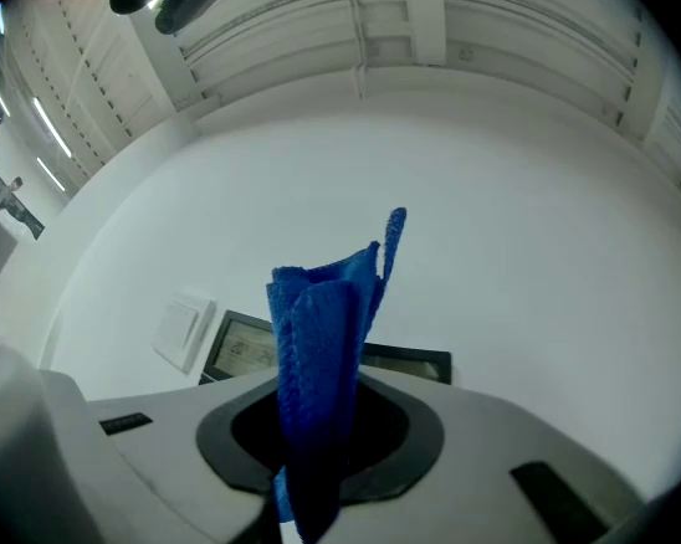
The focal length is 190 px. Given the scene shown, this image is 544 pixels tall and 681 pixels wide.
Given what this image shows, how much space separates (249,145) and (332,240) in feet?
1.76

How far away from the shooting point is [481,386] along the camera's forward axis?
10.5 centimetres

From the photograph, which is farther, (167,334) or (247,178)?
(247,178)

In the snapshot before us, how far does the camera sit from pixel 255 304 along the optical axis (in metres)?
0.18

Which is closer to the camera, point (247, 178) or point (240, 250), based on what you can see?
point (240, 250)

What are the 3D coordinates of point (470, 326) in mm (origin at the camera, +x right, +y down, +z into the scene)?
(104, 43, 132)

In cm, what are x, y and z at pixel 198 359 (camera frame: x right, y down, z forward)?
(-14.8, 9.2, 15.6)

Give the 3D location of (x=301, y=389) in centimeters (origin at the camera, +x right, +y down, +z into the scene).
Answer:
(-1.4, 4.2, 5.9)

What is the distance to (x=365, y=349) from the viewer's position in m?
0.13

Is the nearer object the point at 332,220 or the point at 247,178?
the point at 332,220

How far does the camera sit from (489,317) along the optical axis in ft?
0.43

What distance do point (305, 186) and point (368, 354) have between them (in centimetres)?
26.5

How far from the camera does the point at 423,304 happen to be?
0.495 ft

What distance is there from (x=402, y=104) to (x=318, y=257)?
0.69 meters

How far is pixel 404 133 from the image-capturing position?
36.6cm

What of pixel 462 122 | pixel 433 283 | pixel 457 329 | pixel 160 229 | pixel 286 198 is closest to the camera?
pixel 457 329

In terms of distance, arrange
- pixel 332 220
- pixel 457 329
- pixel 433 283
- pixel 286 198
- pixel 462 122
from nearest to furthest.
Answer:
pixel 457 329 < pixel 433 283 < pixel 332 220 < pixel 286 198 < pixel 462 122

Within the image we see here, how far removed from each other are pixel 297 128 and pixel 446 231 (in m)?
0.57

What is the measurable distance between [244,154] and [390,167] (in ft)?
1.41

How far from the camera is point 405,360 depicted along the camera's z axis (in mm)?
121

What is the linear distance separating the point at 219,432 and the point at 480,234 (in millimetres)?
252

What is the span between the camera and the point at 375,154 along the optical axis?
1.042 feet

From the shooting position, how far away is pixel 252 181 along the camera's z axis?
0.33m
